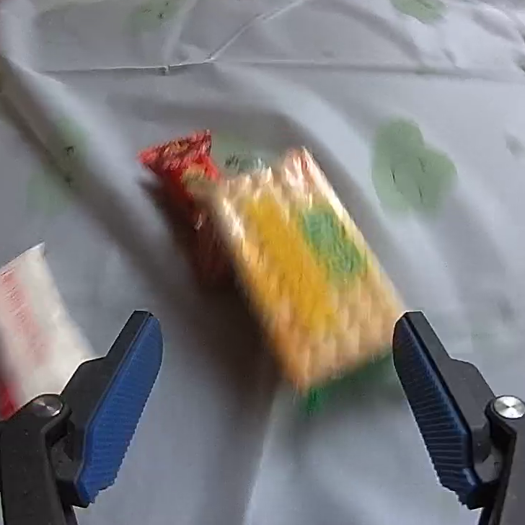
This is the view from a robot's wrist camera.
- As the camera sees it, how much left or right, up or down, and forward or back does the red bar at pixel [186, 165] need to travel to get to the cracker pack at pixel [301, 266]? [centimetres]
- 5.1 cm right, 3.9 cm down, 4.8 cm back.
- Does the cracker pack at pixel [301, 266] measure narrower than 2.8 cm?
- No.
